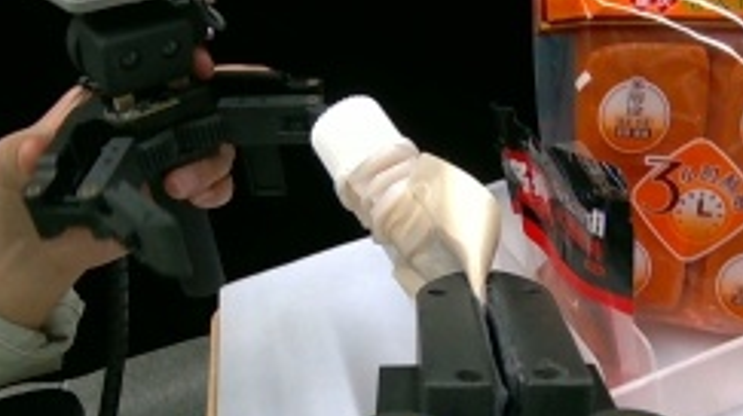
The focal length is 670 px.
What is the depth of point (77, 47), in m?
0.280
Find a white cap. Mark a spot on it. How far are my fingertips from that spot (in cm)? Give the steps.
Where the fingertips would meet: at (476, 320), depth ≈ 11.2 cm
White cap: at (356, 133), depth ≈ 14.7 cm
Forward = object depth - fingertip depth = 14.7 - 11.2 = 3.5 cm
Right of the fingertips ≈ -2.4 cm
Down from the fingertips ≈ -3.9 cm
Distance = √(forward² + right² + down²) = √(3.5² + (-2.4)² + (-3.9)²) = 5.8 cm
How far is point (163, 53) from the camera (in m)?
0.288
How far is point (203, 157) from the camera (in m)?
0.315
